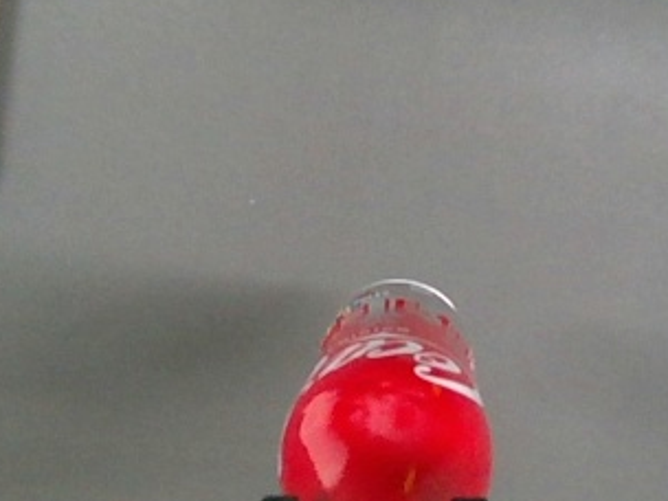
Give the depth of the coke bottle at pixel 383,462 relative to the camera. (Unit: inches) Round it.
Close to 7 in.

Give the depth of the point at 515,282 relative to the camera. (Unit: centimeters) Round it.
Depth: 49 cm.

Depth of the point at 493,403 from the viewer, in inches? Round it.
That's 20 in.

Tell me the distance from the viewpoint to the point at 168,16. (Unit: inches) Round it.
Approximately 19 in.

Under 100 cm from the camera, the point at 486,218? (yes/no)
yes

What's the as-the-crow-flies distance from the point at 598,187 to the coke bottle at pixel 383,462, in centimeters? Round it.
I'd say 35 cm.

